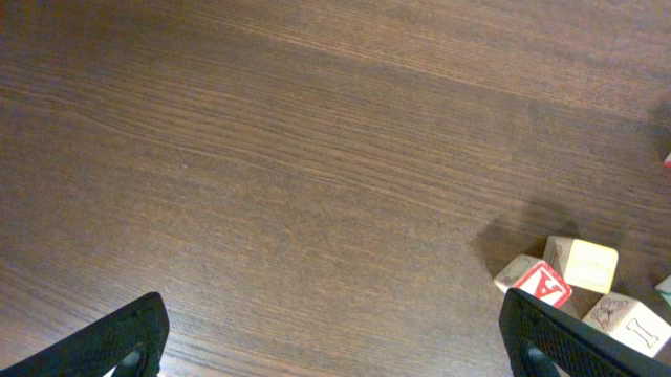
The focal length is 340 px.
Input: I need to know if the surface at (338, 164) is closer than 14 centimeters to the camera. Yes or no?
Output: no
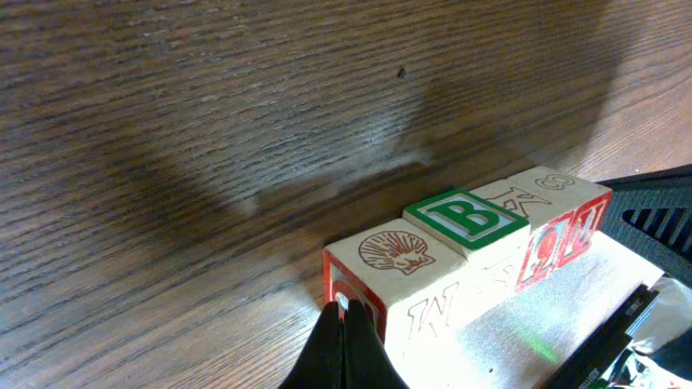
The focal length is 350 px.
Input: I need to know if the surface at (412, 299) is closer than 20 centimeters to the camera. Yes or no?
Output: yes
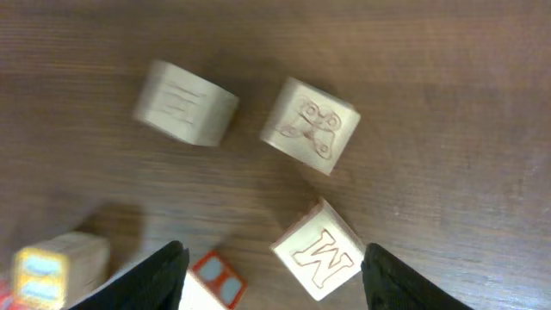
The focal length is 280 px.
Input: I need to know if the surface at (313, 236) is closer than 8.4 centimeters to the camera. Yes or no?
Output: no
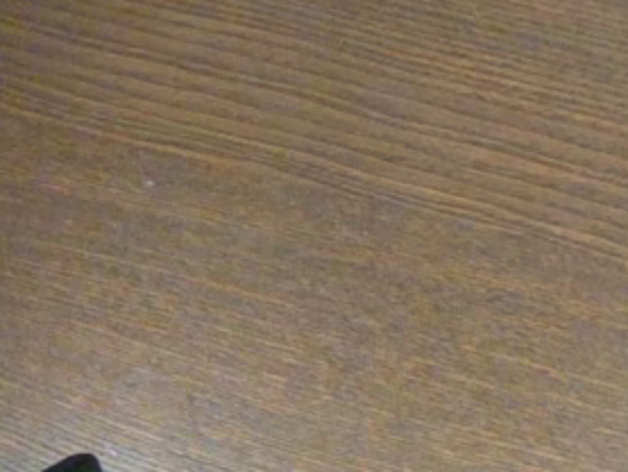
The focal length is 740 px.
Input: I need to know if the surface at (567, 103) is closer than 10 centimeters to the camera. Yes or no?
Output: no
